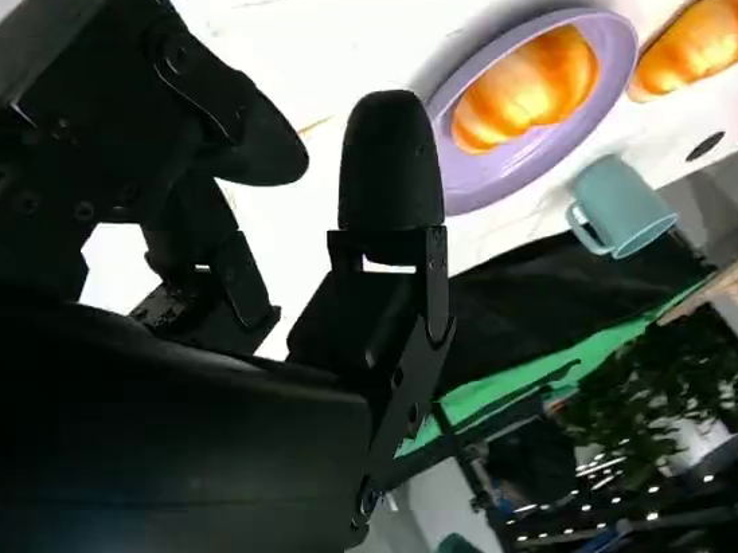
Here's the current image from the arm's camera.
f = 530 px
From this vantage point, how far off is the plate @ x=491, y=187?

46.2 centimetres

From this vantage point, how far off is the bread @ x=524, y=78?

31.5 centimetres

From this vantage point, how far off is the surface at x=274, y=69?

27.0 centimetres

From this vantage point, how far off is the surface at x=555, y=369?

115.9 centimetres

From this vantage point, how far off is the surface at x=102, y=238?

31.5 centimetres

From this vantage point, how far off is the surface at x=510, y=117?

33.1 centimetres

